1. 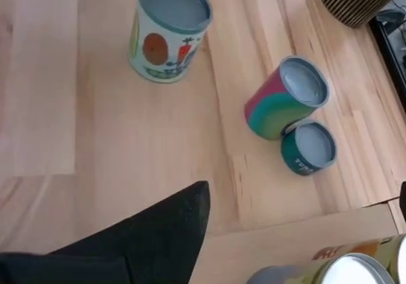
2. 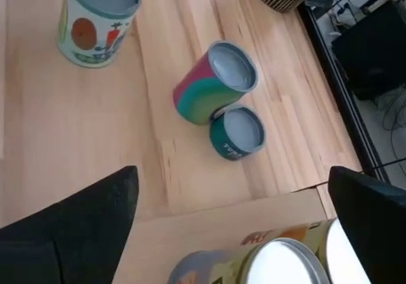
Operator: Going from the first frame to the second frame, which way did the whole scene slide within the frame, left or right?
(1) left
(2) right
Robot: (1)
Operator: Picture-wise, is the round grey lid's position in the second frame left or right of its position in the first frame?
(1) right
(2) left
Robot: (2)
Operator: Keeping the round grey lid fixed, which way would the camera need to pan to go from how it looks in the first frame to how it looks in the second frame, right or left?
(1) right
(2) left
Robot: (1)
